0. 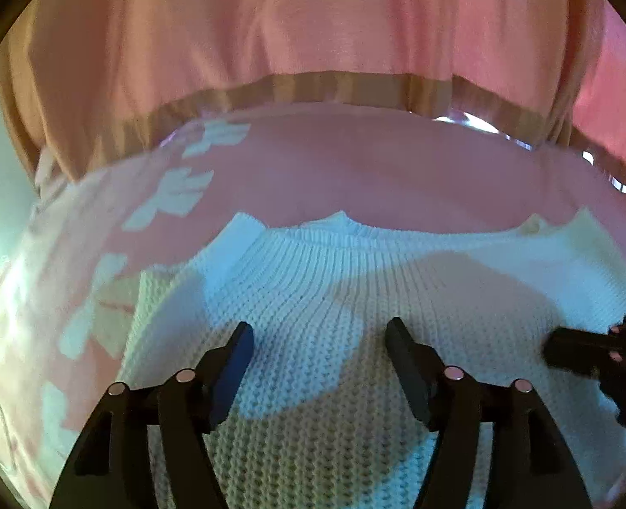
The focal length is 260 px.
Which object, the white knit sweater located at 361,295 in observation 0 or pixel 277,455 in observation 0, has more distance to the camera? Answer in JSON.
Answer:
{"estimate": "white knit sweater located at 361,295 in observation 0"}
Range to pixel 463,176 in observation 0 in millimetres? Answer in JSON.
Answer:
{"estimate_mm": 259}
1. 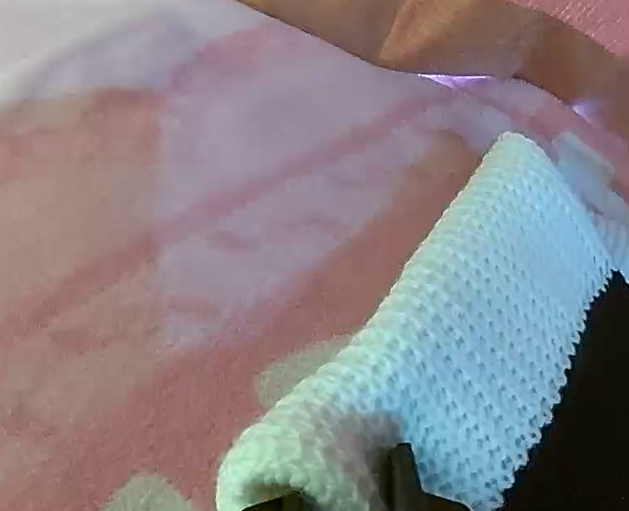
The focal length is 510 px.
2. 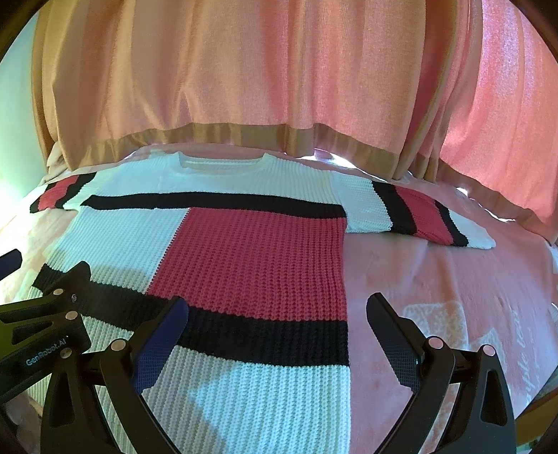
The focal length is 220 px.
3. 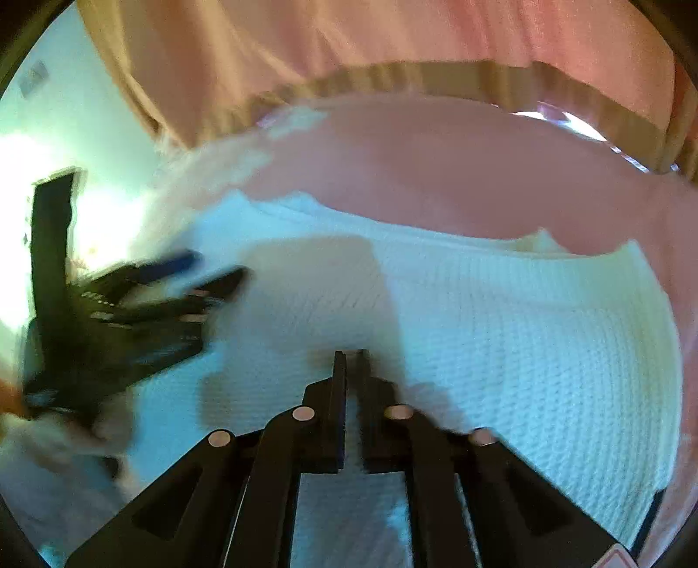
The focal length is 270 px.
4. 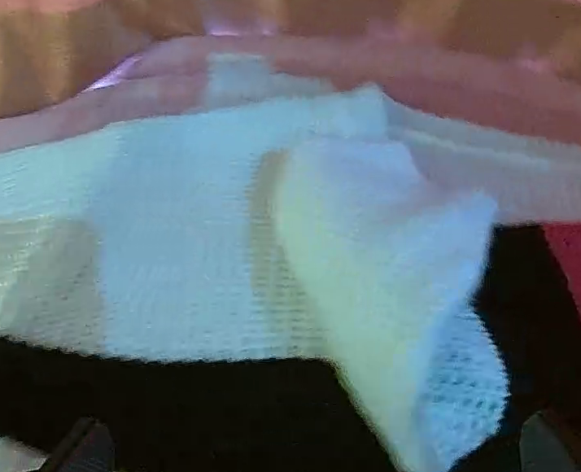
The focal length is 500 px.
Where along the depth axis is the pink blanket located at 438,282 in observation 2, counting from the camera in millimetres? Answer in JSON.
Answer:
{"estimate_mm": 260}
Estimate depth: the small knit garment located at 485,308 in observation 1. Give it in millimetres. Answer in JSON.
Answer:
{"estimate_mm": 137}
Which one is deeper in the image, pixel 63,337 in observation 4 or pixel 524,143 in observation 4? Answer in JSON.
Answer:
{"estimate": "pixel 524,143 in observation 4"}
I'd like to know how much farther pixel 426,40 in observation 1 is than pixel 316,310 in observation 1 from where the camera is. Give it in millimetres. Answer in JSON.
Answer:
{"estimate_mm": 101}
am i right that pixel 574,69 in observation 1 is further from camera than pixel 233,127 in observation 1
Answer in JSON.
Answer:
{"estimate": true}
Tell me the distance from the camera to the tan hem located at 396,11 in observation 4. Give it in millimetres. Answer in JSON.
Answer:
{"estimate_mm": 263}
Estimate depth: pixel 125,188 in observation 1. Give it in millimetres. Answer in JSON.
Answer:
{"estimate_mm": 168}
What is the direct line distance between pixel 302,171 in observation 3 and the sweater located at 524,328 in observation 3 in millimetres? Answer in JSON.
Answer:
{"estimate_mm": 280}
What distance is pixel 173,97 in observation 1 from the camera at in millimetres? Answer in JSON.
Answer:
{"estimate_mm": 203}
